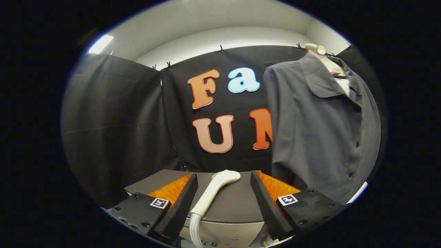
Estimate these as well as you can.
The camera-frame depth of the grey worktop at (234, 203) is 0.242 m.
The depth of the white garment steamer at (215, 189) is 0.283 m.
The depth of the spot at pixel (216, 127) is 0.837 m.
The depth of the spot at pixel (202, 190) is 0.331 m.
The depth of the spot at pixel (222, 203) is 0.247 m.
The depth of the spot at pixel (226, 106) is 0.807 m.
